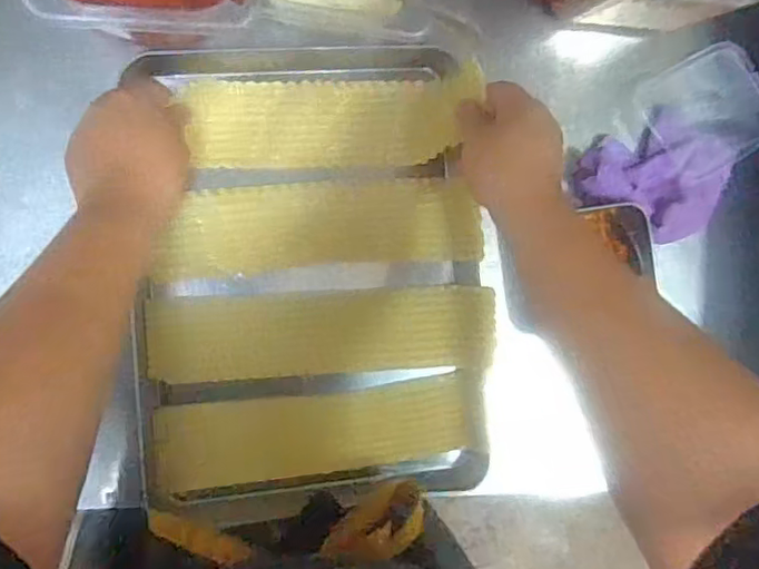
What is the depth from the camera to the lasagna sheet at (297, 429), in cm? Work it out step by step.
Edges: (151, 457), (485, 417)
Actual size parallel to the image plane: about 30.0 cm
Size in pixels = sqrt((485 - 151)^2 + (457 - 417)^2) = 336 px
Focal length: about 680 px
Distance from the camera = focal length * actual size / size in pixels = 680 * 30.0 / 336 = 60.7 cm
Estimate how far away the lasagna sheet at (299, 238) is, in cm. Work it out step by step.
Edges: (165, 238), (480, 217)
Actual size parallel to the image plane: about 28.9 cm
Size in pixels = sqrt((480 - 165)^2 + (238 - 217)^2) = 316 px
Distance from the camera = focal length * actual size / size in pixels = 680 * 28.9 / 316 = 62.2 cm
